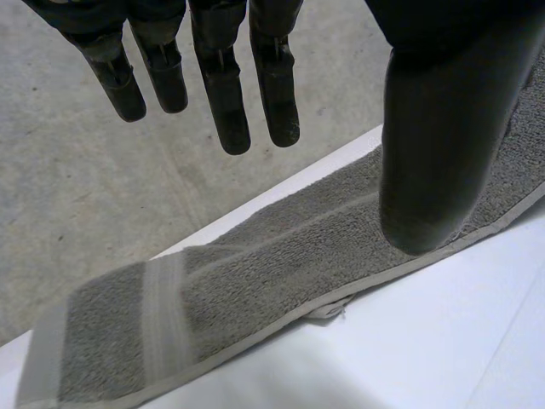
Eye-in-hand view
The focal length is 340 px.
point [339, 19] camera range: 88.7 centimetres.
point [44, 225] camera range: 50.3 centimetres.
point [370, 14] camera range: 95.3 centimetres.
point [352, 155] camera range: 73.1 centimetres.
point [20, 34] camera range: 49.4 centimetres.
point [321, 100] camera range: 84.3 centimetres.
